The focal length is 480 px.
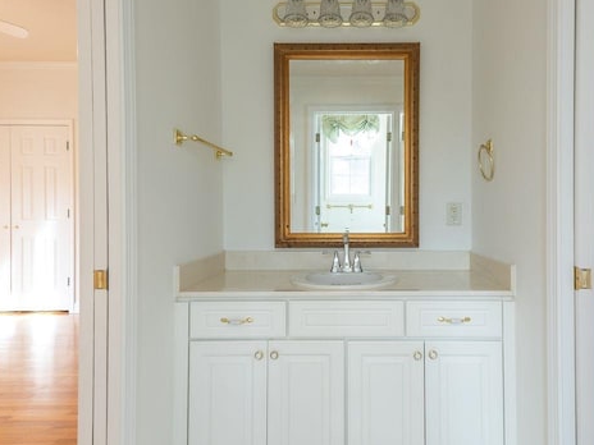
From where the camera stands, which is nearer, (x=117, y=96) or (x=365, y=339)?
(x=117, y=96)

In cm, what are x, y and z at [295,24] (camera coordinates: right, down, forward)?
(-1, -100, 243)

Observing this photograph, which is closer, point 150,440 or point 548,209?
point 548,209

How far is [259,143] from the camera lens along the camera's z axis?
99.0 inches

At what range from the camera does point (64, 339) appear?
4210 millimetres

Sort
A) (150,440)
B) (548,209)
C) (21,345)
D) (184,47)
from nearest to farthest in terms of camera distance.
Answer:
(548,209), (150,440), (184,47), (21,345)

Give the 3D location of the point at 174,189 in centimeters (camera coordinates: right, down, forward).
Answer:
(-46, -12, 186)

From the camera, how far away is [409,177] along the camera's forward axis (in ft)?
7.89

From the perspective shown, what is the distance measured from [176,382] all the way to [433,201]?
147 cm

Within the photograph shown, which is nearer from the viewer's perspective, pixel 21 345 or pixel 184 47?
pixel 184 47

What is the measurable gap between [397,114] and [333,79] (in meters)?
0.37

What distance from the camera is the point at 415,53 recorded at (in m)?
2.39

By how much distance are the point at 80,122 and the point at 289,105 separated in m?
1.23

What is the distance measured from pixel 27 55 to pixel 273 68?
3.60 meters

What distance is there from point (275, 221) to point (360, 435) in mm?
1102

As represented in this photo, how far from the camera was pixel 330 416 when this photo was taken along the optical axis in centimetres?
186

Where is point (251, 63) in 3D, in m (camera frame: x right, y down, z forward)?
(-0.23, -0.82, 2.50)

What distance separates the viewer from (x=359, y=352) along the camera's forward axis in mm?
1858

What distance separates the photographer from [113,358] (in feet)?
4.78

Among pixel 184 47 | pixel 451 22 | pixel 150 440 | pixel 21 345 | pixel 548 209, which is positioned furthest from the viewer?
pixel 21 345

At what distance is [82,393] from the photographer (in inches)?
58.0

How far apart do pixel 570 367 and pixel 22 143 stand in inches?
215

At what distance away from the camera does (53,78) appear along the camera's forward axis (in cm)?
521
